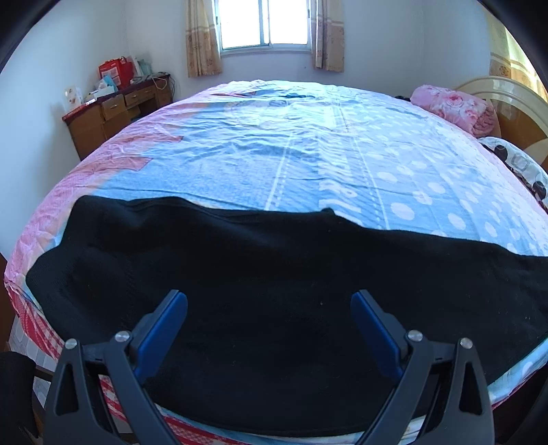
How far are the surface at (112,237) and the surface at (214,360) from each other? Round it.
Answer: 13cm
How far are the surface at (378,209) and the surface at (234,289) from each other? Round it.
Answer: 18cm
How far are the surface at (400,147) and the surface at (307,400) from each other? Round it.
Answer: 45cm
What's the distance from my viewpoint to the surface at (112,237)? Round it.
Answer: 14cm
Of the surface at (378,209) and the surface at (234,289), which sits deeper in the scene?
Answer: the surface at (378,209)
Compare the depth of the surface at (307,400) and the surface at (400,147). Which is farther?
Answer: the surface at (400,147)
